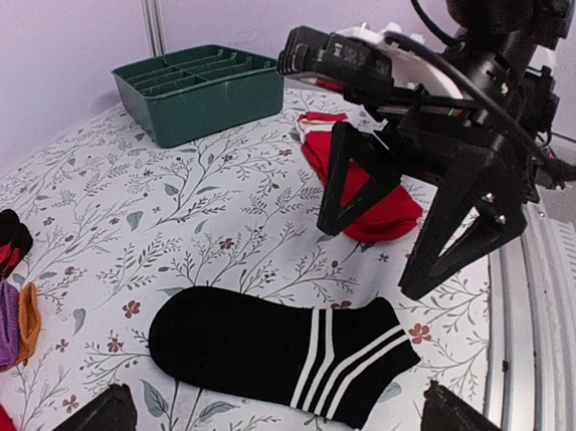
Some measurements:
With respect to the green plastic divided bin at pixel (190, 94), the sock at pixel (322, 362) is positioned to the right in the frame.
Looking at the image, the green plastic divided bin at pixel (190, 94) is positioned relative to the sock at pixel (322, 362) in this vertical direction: up.
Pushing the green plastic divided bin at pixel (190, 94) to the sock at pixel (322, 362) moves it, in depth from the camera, closer
